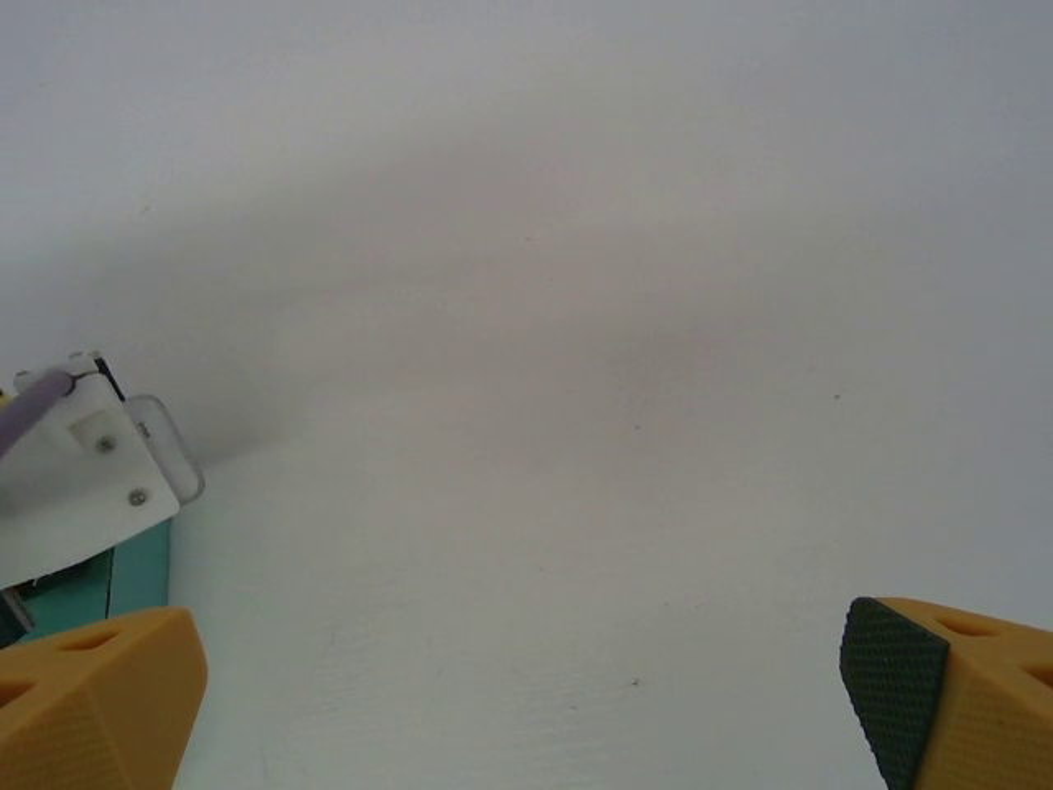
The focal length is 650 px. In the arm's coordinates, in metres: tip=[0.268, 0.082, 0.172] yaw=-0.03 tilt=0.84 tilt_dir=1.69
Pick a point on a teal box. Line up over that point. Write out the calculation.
Teal box: pixel (122, 580)
Going straight down, the gripper lands at: (606, 644)
Gap right in the image ≈ -0.174 m
Gap up in the image ≈ 0.023 m
Image right, in the arm's axes = (cos(yaw), sin(yaw)) = (cos(-0.03), sin(-0.03)) = (1.000, -0.030)
Image up, in the arm's axes = (-sin(yaw), cos(yaw)) = (0.030, 1.000)
Move = gap right * image right + gap up * image up = -0.174 * (1.000, -0.030) + 0.023 * (0.030, 1.000) = (-0.173, 0.028) m
New position = tip + move = (0.268, 0.082) + (-0.173, 0.028) = (0.095, 0.110) m
Distance to move = sqrt((-0.173)^2 + 0.028^2) = 0.175 m
Already lined up (within 0.02 m)? 0.175 >= 0.02, so no
